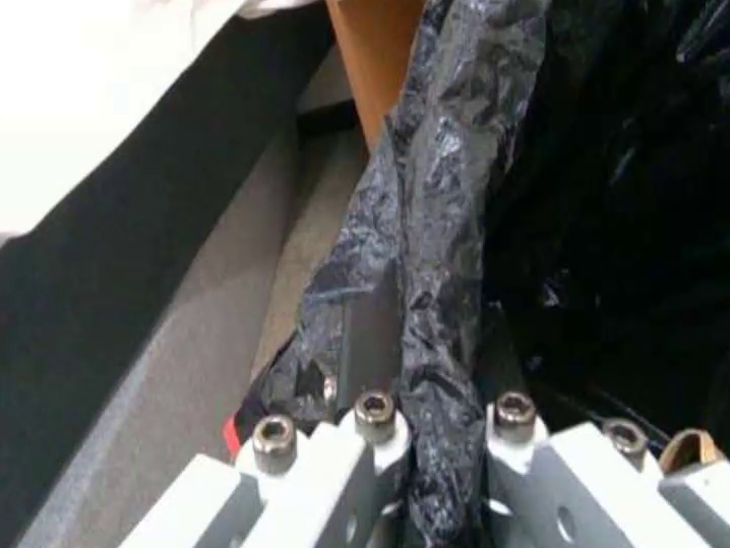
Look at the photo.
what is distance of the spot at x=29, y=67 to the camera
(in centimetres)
29.2 cm
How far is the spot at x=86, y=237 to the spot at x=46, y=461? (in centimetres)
12.0 cm
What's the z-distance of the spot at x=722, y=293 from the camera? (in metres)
0.202 m
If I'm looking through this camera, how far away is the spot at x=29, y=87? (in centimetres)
29.1 cm
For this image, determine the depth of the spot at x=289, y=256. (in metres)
0.807 m
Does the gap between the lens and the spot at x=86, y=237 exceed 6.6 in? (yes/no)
yes
